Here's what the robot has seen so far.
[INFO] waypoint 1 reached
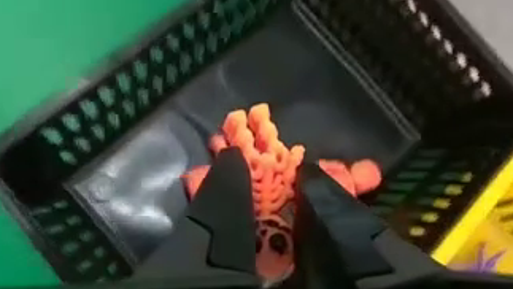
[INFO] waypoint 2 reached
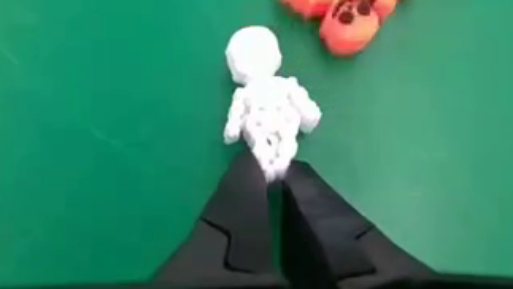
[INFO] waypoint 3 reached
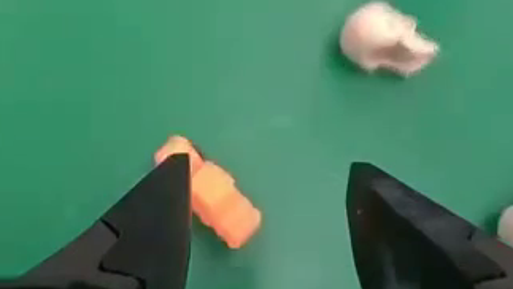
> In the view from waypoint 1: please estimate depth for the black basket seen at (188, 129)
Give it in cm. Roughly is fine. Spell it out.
twenty-one centimetres
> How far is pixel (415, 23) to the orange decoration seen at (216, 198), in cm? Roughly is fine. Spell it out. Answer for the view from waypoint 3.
eleven centimetres
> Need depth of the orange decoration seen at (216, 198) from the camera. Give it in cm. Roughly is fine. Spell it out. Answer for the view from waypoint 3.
fifteen centimetres
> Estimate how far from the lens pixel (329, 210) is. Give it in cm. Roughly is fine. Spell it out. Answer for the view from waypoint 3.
seventeen centimetres
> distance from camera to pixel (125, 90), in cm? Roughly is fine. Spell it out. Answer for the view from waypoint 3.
sixteen centimetres
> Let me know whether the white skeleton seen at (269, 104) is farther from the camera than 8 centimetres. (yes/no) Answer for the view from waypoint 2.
yes
